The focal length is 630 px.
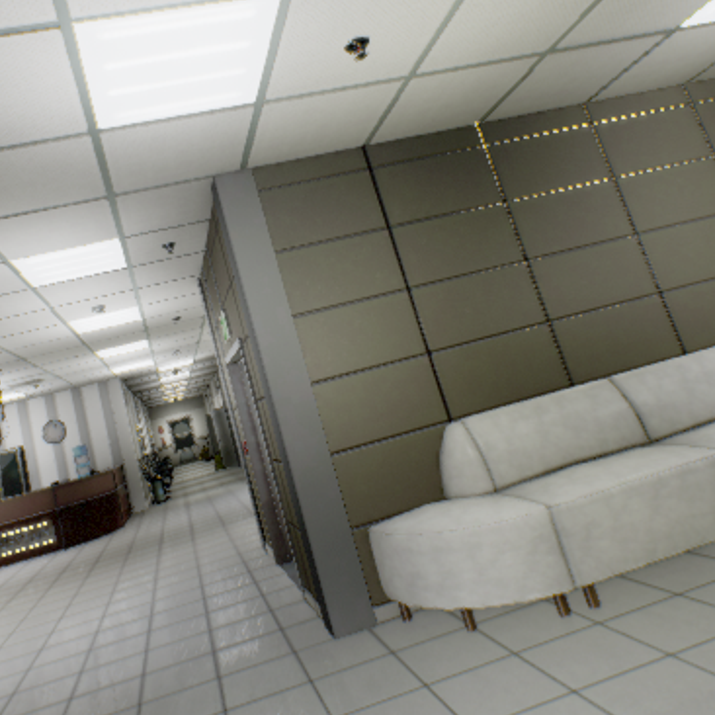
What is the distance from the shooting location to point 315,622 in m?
4.73

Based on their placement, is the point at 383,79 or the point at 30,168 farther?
the point at 383,79

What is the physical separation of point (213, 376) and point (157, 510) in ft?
31.3

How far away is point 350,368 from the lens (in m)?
4.61

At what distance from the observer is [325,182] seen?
4.73m

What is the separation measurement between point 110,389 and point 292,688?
1295 centimetres

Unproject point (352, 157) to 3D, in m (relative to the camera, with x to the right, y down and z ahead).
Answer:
(-0.05, -1.59, 4.82)

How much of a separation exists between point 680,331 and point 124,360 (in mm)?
10359

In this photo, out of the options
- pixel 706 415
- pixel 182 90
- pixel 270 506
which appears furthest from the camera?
pixel 270 506

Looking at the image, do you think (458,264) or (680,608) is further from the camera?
(458,264)

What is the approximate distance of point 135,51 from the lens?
8.84 ft

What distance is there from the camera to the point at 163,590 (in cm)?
667

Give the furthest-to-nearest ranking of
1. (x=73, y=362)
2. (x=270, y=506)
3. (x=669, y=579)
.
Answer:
(x=73, y=362) > (x=270, y=506) > (x=669, y=579)

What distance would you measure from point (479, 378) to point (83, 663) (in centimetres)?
379

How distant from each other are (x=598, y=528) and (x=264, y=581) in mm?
3301

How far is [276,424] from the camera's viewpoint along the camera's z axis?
448 centimetres

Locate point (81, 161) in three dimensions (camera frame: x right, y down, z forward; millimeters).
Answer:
(-1731, -1228, 3575)

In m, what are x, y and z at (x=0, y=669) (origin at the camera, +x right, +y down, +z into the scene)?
(-3.06, 2.64, 5.26)

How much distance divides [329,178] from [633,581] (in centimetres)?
327

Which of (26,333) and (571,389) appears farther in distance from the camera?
(26,333)

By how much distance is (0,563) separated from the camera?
11.2 metres

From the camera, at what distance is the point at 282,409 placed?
173 inches

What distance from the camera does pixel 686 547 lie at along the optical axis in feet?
13.6
